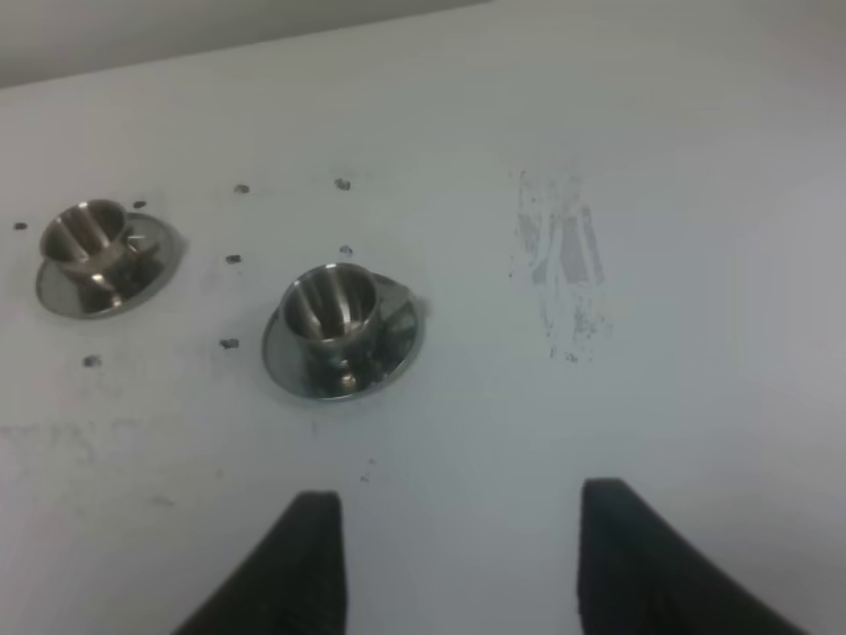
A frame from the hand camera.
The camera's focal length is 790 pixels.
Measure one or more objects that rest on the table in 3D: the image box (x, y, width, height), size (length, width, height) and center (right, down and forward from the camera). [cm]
- metal saucer: [262, 274, 161, 127]; [9.5, 6.8, 1.7]; [-4.5, 1.6, 46.1] cm

